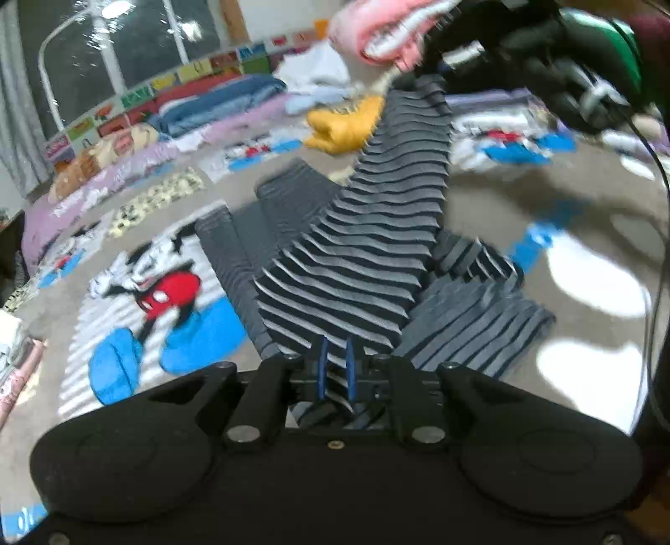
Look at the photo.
what depth is the spot at pixel x=152, y=123 at
A: 730 mm
B: 498 mm
C: 1069 mm
C

Of the spot at pixel x=540, y=395 and the Mickey Mouse rug near x=168, y=294, which sits deeper in the scene?
A: the spot at pixel x=540, y=395
B: the Mickey Mouse rug near x=168, y=294
B

So is the spot at pixel x=538, y=291 further from the camera than 100 mm, would you say?
A: Yes
B: No
A

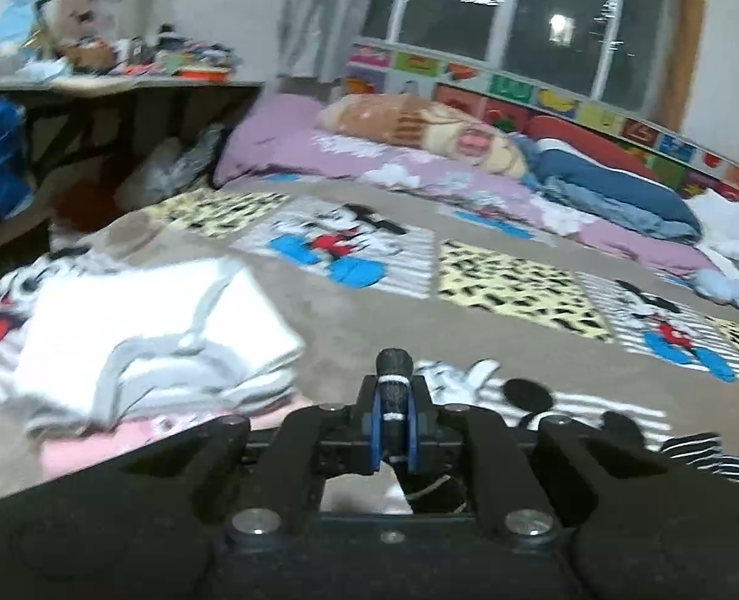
what depth is the spot at pixel x=29, y=295 at
A: 270 mm
B: 414 mm
B

Of the folded white garment near x=156, y=332 and the spot at pixel x=268, y=489, which sits deeper in the scene?
A: the folded white garment near x=156, y=332
B: the spot at pixel x=268, y=489
A

So is the cluttered desk near x=81, y=86 further from the camera than 2000 mm, would you say?
A: No
B: Yes
A

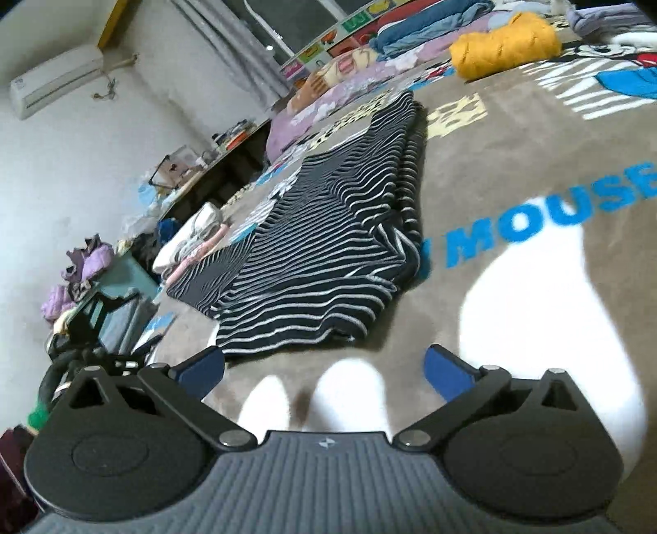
what depth is the spot at pixel x=493, y=57 at
A: 314 mm
B: 219 mm
A

Of the grey printed blanket near x=534, y=164 and the dark striped garment near x=328, y=229, which sits deeper in the scene?
A: the dark striped garment
B: the grey printed blanket
A

So is the spot at pixel x=120, y=196 further from the camera than 770 mm, would you say?
A: No
B: Yes
B

